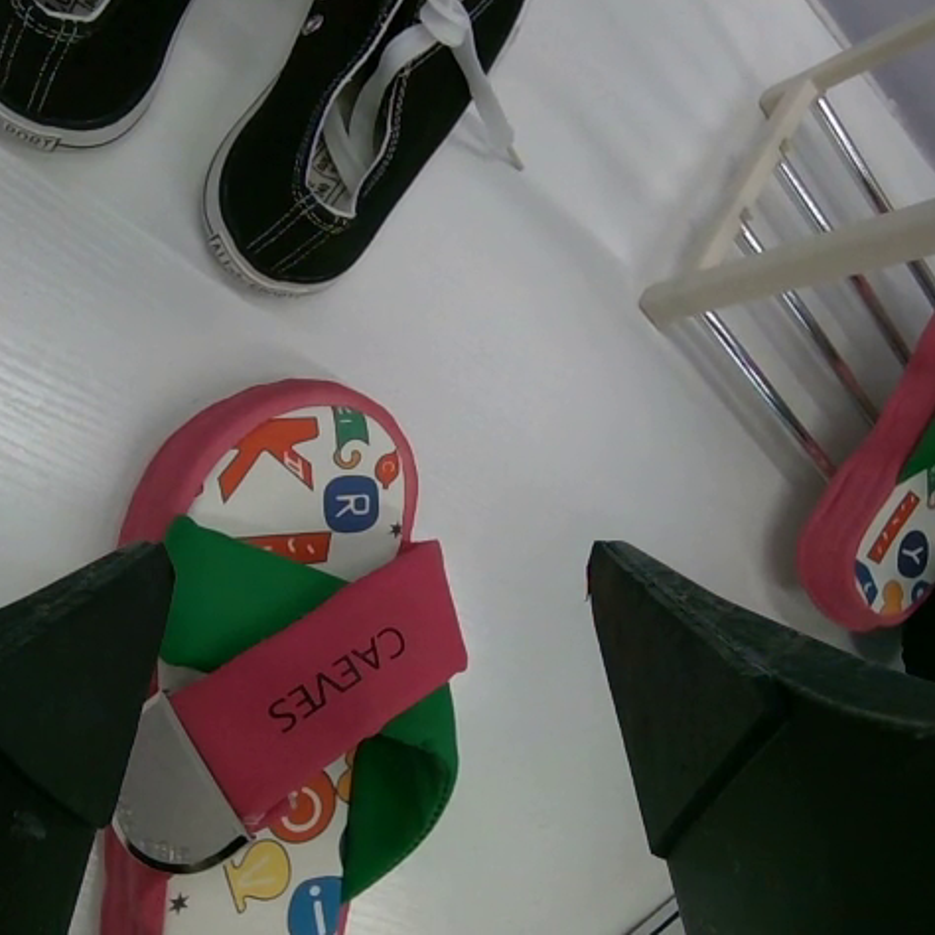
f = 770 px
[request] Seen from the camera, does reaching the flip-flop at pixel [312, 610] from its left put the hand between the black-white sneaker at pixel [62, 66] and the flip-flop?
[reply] Yes
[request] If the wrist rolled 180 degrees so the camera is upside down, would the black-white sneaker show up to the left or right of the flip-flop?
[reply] Right
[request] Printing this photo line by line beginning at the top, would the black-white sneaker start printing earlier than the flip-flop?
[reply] Yes
